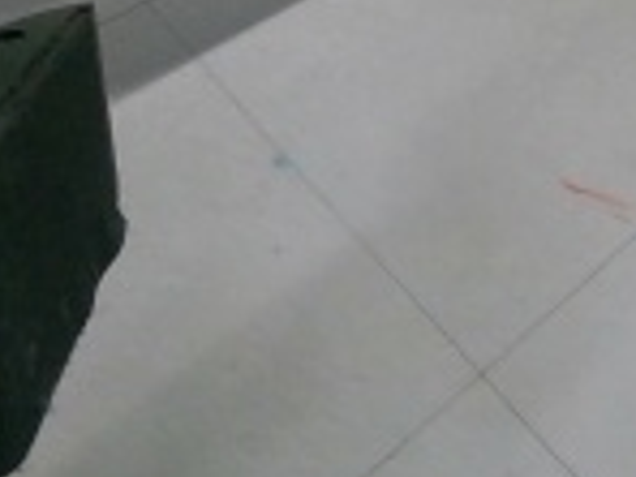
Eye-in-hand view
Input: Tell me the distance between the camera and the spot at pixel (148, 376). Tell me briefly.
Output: Approximately 143 millimetres.
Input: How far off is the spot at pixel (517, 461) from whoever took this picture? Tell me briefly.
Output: 143 millimetres, roughly.
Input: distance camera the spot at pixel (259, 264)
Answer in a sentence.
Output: I'd say 154 millimetres.
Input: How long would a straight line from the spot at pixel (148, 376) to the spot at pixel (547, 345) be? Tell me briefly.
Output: roughly 63 millimetres
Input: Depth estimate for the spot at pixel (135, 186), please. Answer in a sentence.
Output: That's 158 millimetres.
